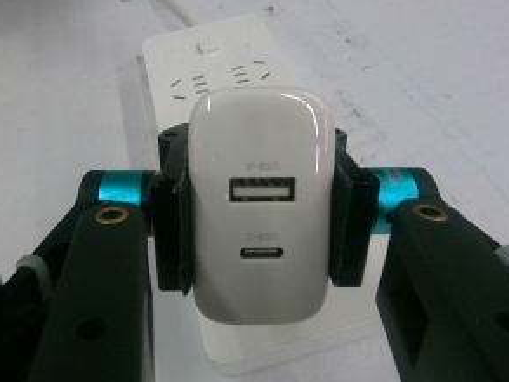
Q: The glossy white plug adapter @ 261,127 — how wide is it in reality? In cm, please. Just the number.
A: 3.3
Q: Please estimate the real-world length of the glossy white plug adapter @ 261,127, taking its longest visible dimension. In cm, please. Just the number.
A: 6.0
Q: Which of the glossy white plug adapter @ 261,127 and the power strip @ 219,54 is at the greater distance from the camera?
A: power strip
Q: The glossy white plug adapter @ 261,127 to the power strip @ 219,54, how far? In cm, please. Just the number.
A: 17.2
